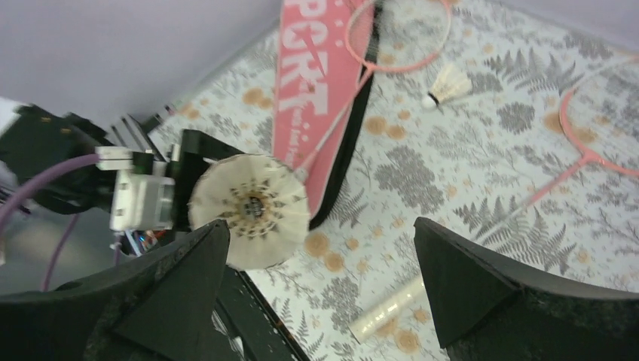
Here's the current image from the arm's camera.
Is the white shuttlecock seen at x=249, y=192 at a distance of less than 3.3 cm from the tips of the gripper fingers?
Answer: no
